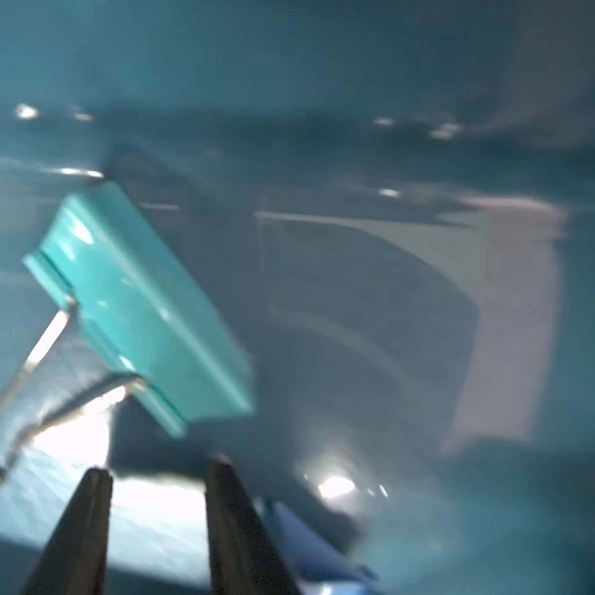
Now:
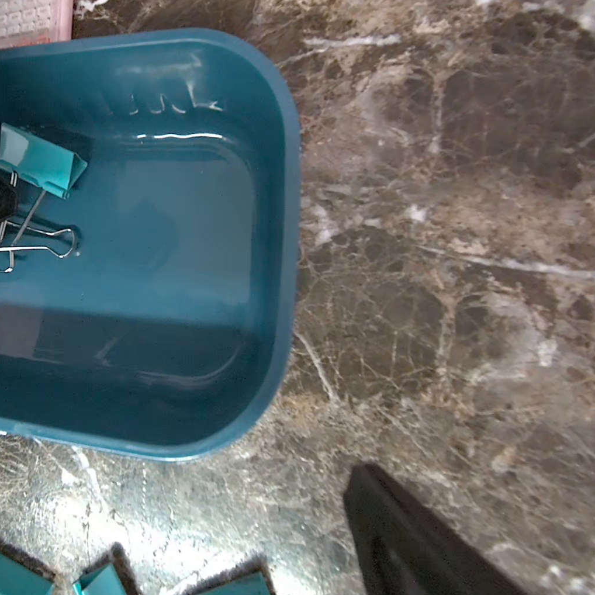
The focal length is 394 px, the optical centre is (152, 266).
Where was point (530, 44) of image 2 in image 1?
out of view
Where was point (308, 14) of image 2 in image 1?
out of view
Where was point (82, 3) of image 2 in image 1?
out of view
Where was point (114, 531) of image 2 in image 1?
out of view
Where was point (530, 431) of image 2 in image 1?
out of view
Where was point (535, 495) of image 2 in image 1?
out of view
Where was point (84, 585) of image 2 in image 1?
out of view
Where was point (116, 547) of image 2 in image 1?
out of view
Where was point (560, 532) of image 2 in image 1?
out of view
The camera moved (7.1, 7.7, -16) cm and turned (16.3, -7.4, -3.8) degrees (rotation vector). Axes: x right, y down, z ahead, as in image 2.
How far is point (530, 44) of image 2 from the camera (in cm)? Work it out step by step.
Same point in image 1: out of view, so can't triangulate
Estimated depth ≈ 18.8 cm
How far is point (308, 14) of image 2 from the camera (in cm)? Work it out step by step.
Same point in image 1: out of view, so can't triangulate
Estimated depth ≈ 21.9 cm
